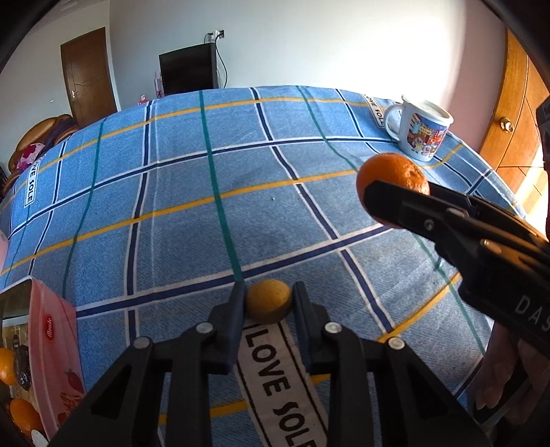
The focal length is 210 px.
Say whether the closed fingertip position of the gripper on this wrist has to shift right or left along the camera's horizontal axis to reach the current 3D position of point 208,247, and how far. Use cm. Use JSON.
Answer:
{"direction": "left", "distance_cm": 4.3}

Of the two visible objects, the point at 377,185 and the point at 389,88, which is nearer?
the point at 377,185

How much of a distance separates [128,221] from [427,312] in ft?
0.837

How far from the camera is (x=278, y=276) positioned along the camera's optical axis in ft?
0.442

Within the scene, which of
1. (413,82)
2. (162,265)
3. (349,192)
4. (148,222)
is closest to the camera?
(162,265)

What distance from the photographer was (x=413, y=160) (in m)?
0.272

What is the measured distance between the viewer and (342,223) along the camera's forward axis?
0.548ft

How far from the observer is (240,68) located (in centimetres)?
109.5

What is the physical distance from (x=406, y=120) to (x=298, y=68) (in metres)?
1.014

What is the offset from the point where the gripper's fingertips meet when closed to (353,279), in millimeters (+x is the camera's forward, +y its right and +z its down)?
(4, 58, -5)

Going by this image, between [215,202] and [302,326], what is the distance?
129mm

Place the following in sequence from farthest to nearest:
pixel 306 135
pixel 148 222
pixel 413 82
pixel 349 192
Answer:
pixel 413 82, pixel 306 135, pixel 349 192, pixel 148 222

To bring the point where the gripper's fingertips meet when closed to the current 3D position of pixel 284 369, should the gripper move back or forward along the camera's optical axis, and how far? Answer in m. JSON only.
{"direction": "back", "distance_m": 0.033}

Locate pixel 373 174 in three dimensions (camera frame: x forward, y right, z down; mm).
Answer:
(98, 55, -32)

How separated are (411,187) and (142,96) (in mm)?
2487

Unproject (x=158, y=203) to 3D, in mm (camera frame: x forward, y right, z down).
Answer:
(174, -103, -30)

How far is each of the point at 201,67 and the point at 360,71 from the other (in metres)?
1.034

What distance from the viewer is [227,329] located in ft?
0.255

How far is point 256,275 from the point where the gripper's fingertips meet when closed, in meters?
0.012

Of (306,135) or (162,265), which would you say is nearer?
(162,265)

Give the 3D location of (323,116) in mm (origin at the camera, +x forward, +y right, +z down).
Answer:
(273, 82, -179)

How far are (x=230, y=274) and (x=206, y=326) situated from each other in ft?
0.192

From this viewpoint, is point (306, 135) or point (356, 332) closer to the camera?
point (356, 332)

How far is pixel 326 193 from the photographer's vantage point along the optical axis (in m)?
0.191

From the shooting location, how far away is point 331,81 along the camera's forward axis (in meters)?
0.870

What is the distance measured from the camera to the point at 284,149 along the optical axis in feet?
0.786

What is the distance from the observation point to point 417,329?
0.352 ft
